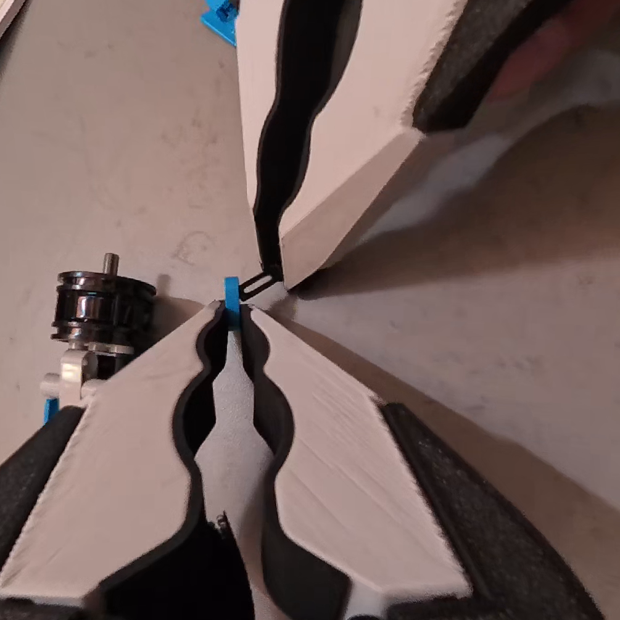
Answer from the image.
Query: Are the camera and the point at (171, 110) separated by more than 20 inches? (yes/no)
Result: no
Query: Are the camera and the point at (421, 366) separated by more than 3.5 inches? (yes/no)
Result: yes
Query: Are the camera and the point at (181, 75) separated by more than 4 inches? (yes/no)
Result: yes
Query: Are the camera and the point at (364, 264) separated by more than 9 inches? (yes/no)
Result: no
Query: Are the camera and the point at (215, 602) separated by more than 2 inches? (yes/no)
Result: yes
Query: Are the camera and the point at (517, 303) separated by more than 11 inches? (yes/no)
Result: no
